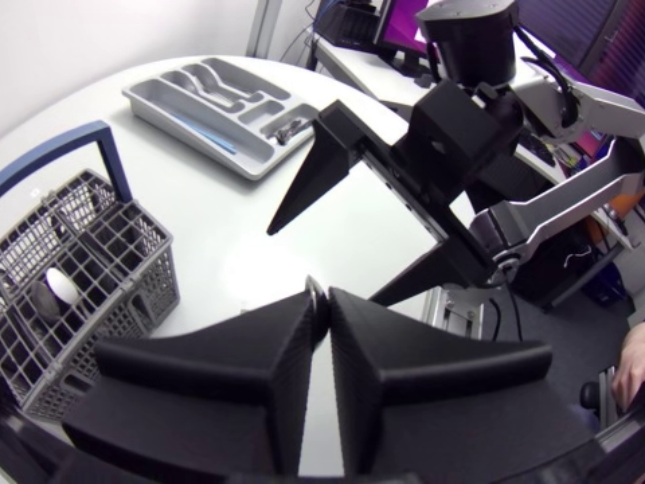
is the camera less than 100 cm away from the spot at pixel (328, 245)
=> Yes.
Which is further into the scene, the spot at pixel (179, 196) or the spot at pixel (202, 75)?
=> The spot at pixel (202, 75).
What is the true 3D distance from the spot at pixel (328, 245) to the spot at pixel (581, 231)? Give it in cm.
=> Approximately 156.9 cm.
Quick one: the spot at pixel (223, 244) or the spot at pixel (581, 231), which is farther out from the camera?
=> The spot at pixel (581, 231).
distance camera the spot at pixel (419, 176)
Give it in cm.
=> Approximately 17.7 cm.
